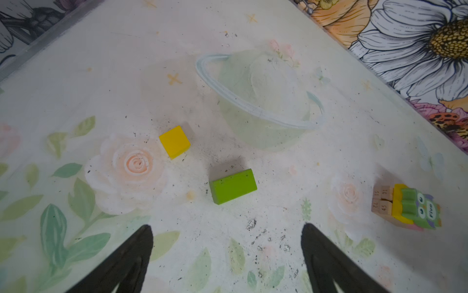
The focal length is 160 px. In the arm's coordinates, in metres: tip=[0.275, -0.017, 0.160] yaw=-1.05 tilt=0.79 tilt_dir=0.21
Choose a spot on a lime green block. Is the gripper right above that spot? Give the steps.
Lime green block: pixel (238, 184)
Where the gripper would land: (195, 209)
Error right in the image ≈ 0.054 m
Error up in the image ≈ 0.031 m
Image right, in the arm's axes = (cos(yaw), sin(yaw)) = (cos(-1.05), sin(-1.05)) = (0.498, -0.867)
Image up, in the arm's axes = (-sin(yaw), cos(yaw)) = (0.867, 0.498)
Move = error right * image right + error up * image up = 0.054 * (0.498, -0.867) + 0.031 * (0.867, 0.498) = (0.054, -0.031) m
Goal = tip + move = (0.275, -0.017) + (0.054, -0.031) = (0.329, -0.048) m
Distance to move = sqrt(0.054^2 + (-0.031)^2) = 0.062 m
Lined up (within 0.02 m)? 0.062 >= 0.02, so no
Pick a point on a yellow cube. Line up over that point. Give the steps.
Yellow cube: pixel (176, 143)
Where the gripper would land: (195, 209)
Error right in the image ≈ -0.031 m
Error up in the image ≈ 0.080 m
Image right, in the arm's axes = (cos(yaw), sin(yaw)) = (cos(-1.05), sin(-1.05)) = (0.498, -0.867)
Image up, in the arm's axes = (-sin(yaw), cos(yaw)) = (0.867, 0.498)
Move = error right * image right + error up * image up = -0.031 * (0.498, -0.867) + 0.080 * (0.867, 0.498) = (0.054, 0.067) m
Goal = tip + move = (0.275, -0.017) + (0.054, 0.067) = (0.329, 0.050) m
Distance to move = sqrt(0.054^2 + 0.067^2) = 0.086 m
Lined up before the move (within 0.02 m)? 0.086 >= 0.02, so no
